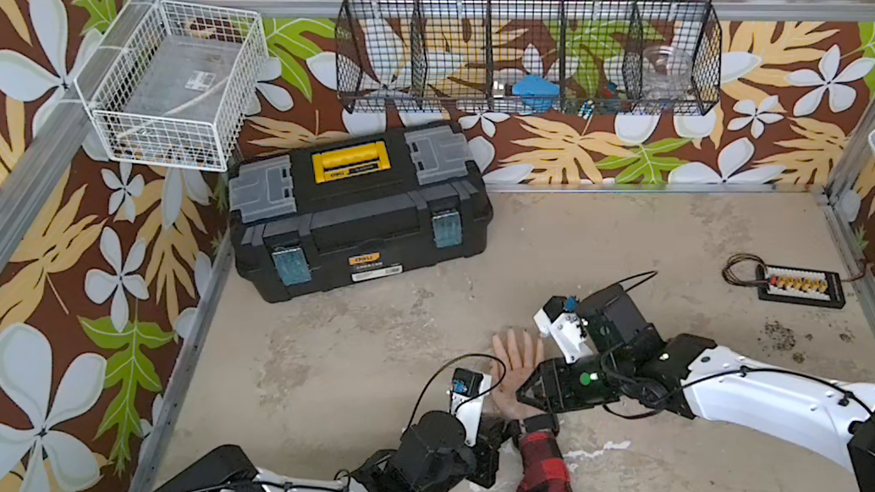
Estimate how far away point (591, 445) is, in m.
0.906
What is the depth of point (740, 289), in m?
1.080
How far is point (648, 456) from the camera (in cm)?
89.7
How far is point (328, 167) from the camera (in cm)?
102.6
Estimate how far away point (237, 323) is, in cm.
103.8
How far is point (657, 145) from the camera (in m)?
1.194
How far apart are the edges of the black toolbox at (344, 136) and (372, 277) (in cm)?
24.4
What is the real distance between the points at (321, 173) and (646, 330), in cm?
59.1
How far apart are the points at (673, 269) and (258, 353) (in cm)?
72.2
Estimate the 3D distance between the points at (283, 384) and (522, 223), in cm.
50.8
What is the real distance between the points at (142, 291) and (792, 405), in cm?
89.4
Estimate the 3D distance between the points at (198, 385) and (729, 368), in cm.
80.3
